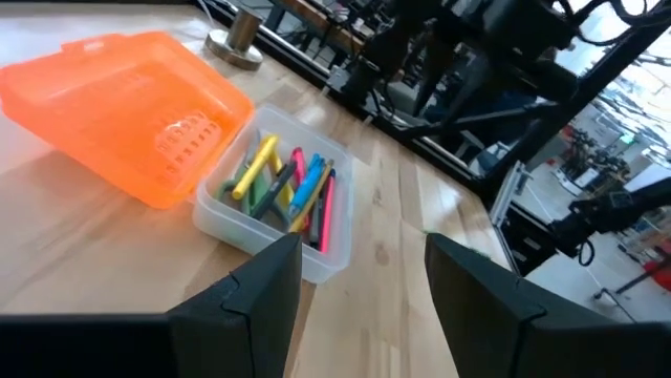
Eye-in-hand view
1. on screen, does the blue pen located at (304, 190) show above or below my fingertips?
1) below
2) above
2)
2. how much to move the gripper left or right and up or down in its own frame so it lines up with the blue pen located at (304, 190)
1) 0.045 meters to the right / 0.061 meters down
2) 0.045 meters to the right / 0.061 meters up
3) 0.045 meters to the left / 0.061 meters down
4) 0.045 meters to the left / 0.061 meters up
3)
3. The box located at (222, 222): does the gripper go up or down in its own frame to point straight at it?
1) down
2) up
1)
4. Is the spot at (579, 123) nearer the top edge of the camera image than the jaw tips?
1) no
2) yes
2)
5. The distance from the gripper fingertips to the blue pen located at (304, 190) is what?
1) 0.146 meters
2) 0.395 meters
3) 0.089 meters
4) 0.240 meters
4)
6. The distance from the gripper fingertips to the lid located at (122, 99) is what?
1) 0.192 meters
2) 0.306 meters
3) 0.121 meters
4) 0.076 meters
2)
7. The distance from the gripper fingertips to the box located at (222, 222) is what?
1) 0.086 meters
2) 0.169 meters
2)
